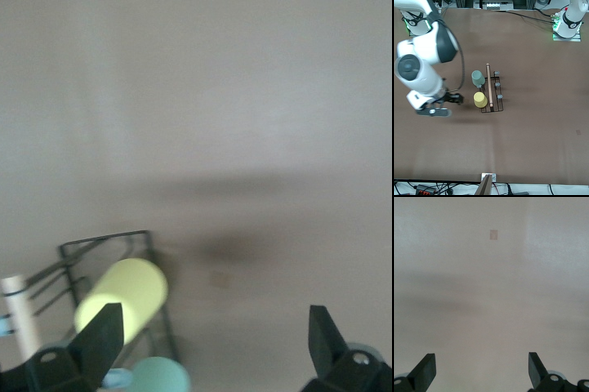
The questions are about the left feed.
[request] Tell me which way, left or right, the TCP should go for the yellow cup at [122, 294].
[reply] left
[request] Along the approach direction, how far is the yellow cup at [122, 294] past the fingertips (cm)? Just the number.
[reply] 15.1
